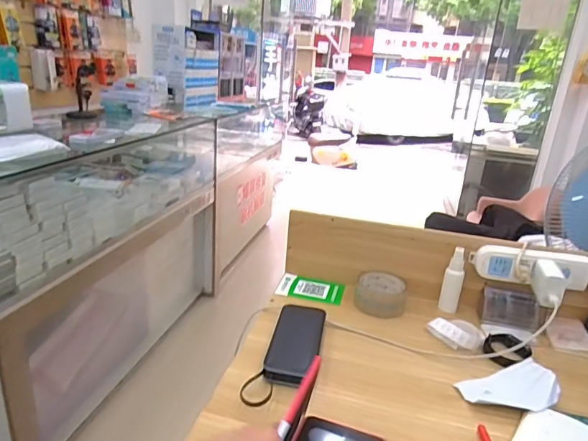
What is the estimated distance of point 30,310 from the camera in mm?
1066

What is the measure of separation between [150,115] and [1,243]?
988mm

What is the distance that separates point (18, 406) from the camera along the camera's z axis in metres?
1.195

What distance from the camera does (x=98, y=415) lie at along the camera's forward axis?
145.0 centimetres

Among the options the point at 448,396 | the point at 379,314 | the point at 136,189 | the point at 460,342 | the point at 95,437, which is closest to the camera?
the point at 448,396

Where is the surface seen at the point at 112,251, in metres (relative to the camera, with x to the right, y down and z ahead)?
(-0.543, 0.091, 1.300)

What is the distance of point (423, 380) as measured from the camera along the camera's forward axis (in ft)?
1.968

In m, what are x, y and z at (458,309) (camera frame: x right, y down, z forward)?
(0.287, 0.156, 0.757)

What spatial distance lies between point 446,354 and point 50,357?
44.46 inches

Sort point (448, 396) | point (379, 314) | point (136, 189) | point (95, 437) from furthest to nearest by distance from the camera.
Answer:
point (136, 189)
point (95, 437)
point (379, 314)
point (448, 396)

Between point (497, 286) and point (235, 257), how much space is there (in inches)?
74.57

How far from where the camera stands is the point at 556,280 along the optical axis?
648 millimetres

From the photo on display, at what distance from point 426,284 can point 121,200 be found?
3.958ft

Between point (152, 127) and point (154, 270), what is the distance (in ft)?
2.094

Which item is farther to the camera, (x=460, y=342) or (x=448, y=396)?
(x=460, y=342)

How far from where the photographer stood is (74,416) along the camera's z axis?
1406 mm

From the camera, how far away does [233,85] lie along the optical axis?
8.496 ft

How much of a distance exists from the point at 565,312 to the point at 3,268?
1.119m

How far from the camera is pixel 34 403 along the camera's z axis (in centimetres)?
122.9

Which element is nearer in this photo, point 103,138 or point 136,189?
point 103,138

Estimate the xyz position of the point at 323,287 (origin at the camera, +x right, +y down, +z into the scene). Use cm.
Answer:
(5.6, 12.6, 81.2)

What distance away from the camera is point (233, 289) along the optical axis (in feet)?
7.462
